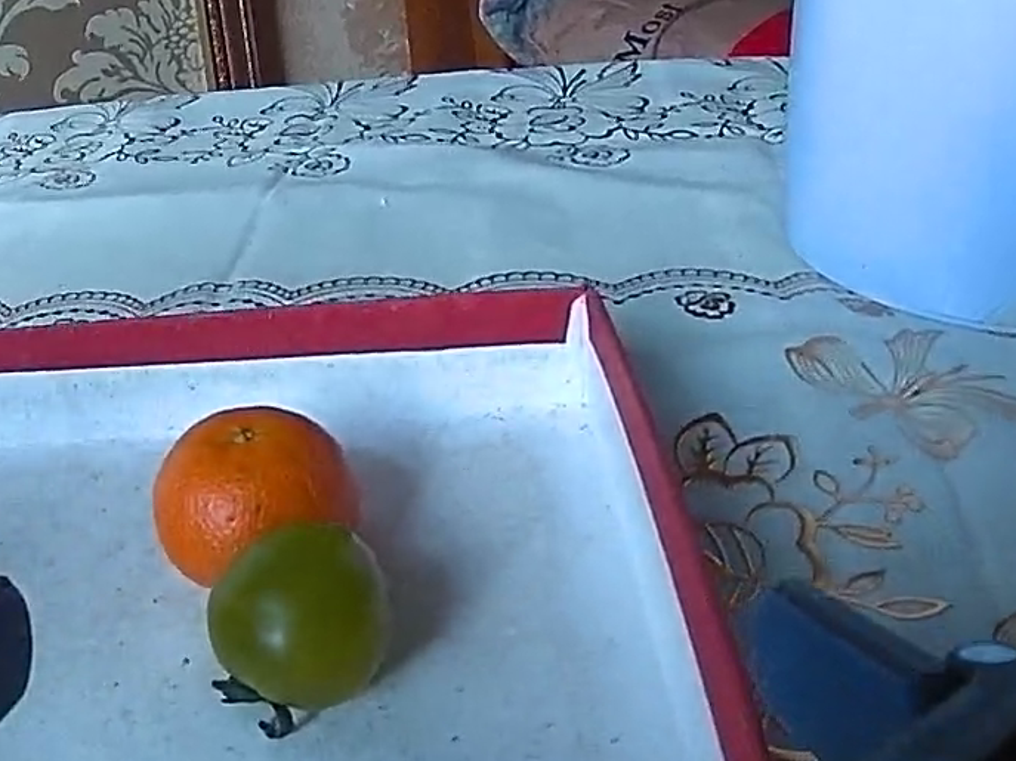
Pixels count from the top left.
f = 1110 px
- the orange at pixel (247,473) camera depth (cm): 22.2
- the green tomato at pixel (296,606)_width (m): 0.034
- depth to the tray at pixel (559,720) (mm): 196
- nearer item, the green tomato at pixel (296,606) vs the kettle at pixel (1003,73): green tomato
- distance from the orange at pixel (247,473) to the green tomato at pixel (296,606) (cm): 3.8
